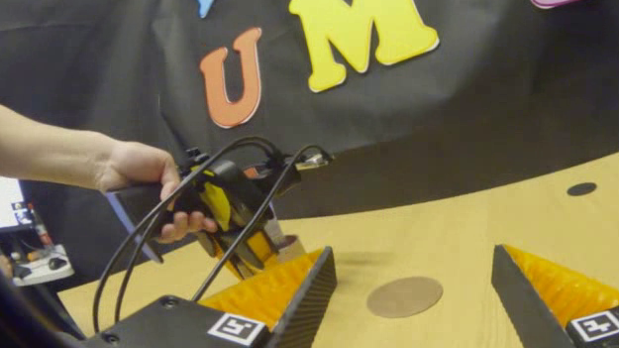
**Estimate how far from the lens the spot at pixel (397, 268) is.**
41.1 centimeters

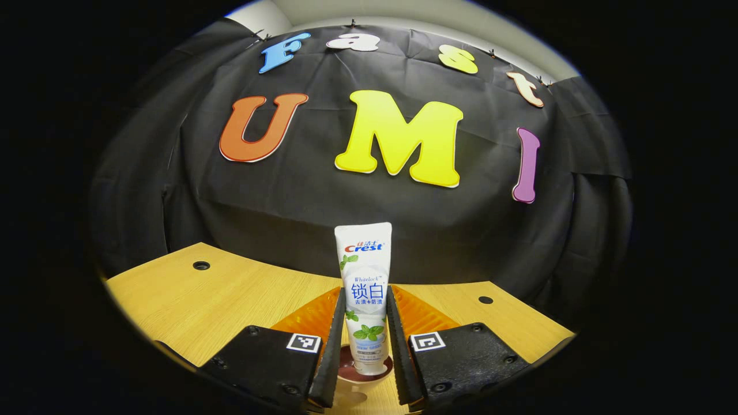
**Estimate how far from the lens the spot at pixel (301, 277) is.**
42.0 centimeters

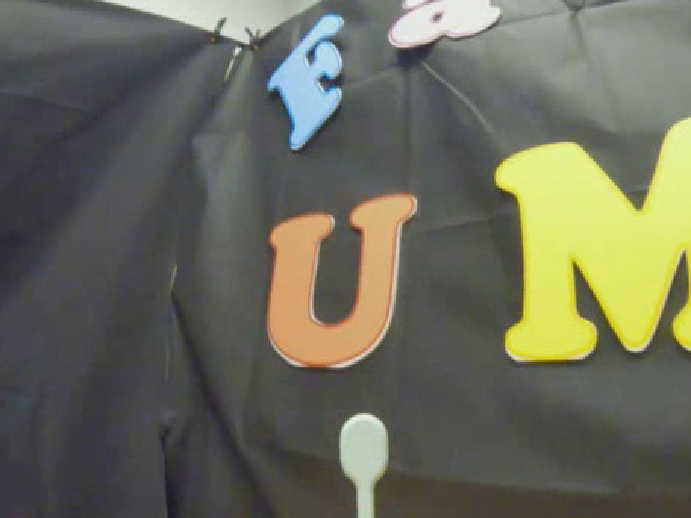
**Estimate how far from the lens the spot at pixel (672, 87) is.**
48.9 centimeters

